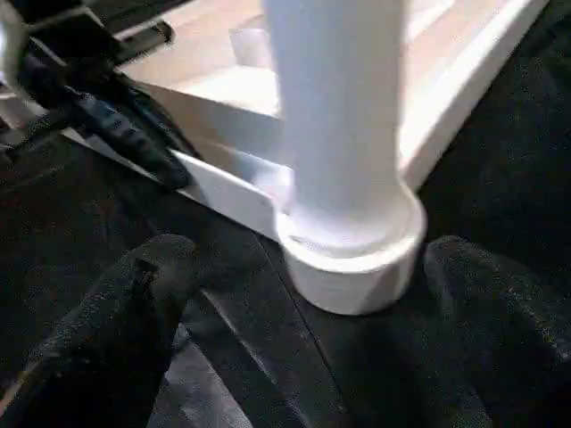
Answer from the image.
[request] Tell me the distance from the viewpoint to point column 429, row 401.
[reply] approximately 14.1cm
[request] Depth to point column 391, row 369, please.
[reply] approximately 15.2cm
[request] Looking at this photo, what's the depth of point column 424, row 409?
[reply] approximately 13.9cm
